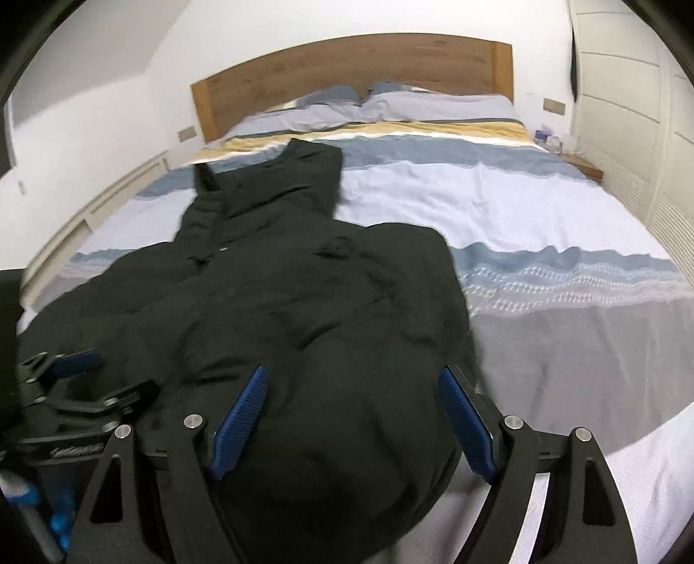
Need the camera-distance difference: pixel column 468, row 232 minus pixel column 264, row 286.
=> 0.129 metres
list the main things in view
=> A bed with a wooden headboard, pillows, bedding, a dark padded jacket, pale louvred doors, wall sockets or switches, and gripper fingers with blue pads.
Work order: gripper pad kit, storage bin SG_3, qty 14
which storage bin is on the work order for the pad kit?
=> The pad kit is in storage bin SG_3.
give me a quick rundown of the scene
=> A bedroom with a made bed against a white wall, seen from the foot end. A dark padded garment is spread over the near left part of the bed, with black gripper fingers with blue pads in front of it. There are pale louvred doors on the right.
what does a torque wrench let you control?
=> how tight a fastener gets
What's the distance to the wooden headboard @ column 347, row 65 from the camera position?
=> 0.965 metres
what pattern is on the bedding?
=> wide horizontal stripes
